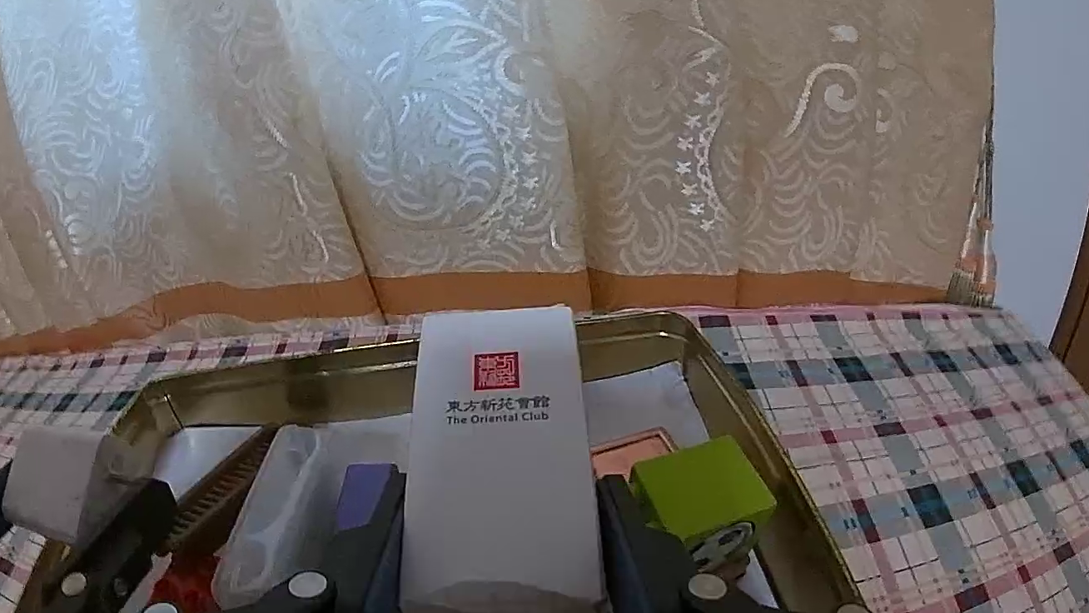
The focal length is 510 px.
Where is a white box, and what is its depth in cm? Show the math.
Pixel: (499, 490)
Edges: (408, 473), (590, 462)
Apparent size = √((590 − 408)² + (473 − 462)²) = 182 px
Actual size ≈ 3.9 cm
Depth = focal length × actual size / apparent size = 510 × 3.9 / 182 = 10.9 cm
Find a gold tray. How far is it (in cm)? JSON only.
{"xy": [360, 381], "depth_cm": 25.0}
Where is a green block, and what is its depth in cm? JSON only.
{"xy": [698, 490], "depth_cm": 14.4}
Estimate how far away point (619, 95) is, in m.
0.26
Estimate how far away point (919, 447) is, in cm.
20.2
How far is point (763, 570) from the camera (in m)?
0.16
